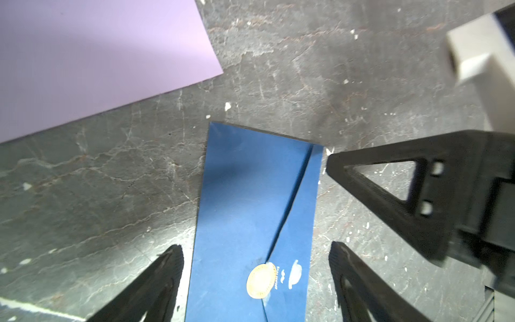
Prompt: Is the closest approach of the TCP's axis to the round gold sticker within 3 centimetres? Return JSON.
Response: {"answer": false}

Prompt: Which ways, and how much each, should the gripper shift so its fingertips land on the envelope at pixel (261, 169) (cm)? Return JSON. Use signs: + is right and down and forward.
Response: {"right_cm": 0.4, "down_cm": -1.1, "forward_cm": 6.3}

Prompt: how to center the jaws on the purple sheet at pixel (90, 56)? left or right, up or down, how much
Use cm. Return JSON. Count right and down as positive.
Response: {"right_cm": -9.0, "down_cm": -8.8}

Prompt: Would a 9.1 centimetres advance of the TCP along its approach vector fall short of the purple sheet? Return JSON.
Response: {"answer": false}

